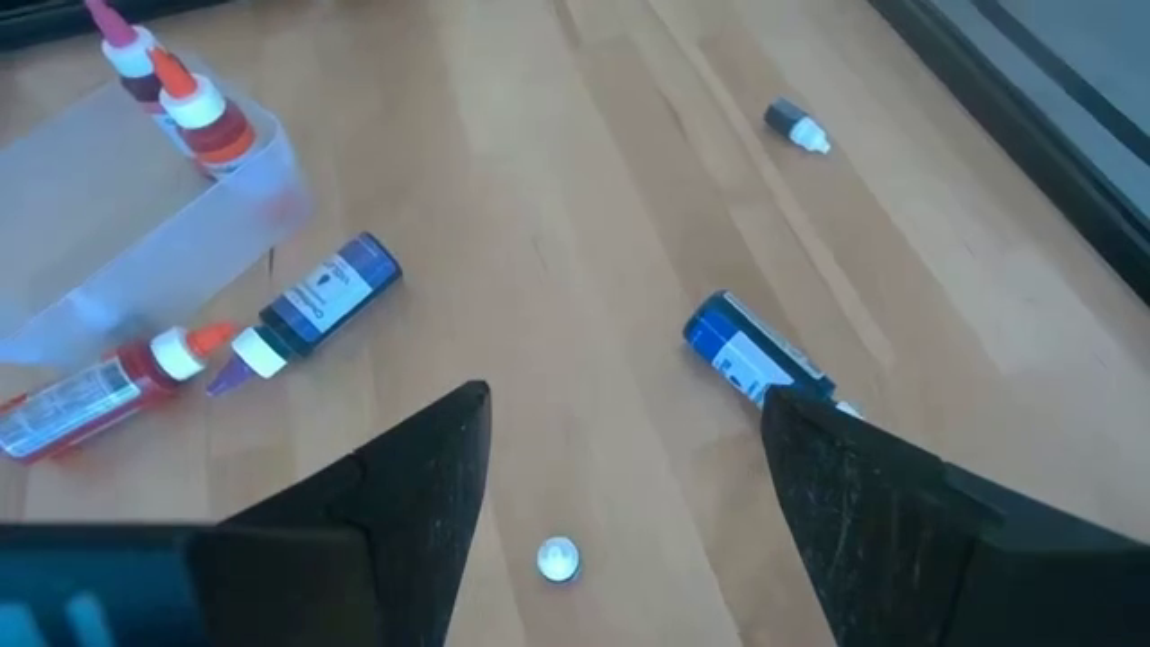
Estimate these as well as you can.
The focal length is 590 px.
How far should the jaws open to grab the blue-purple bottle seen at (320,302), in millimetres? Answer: ~34 millimetres
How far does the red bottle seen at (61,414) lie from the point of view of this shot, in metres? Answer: ~0.299 metres
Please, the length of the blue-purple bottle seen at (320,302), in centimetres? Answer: ~11.9 centimetres
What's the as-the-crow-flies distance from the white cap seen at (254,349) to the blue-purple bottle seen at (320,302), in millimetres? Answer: ~42 millimetres
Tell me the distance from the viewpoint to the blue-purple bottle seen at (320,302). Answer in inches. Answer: ~12.6 inches
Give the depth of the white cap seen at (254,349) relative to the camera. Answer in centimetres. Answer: ~31.1 centimetres
